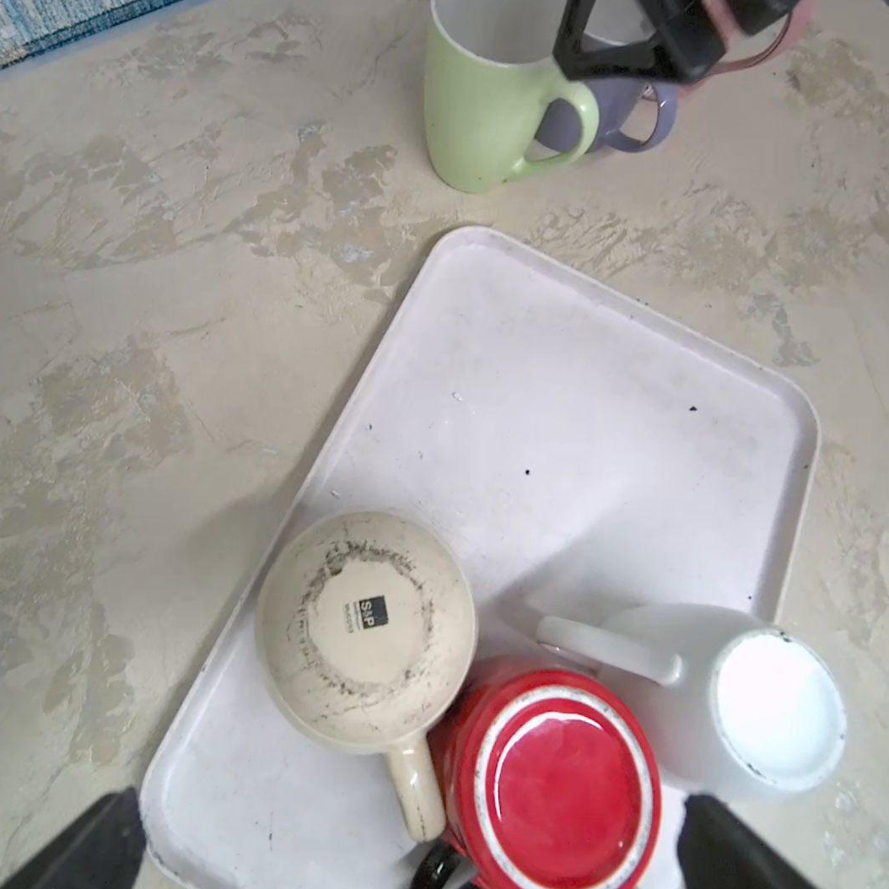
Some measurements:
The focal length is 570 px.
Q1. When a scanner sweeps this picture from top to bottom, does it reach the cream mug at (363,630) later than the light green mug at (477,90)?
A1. yes

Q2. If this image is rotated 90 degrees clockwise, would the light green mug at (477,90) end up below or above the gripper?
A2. below

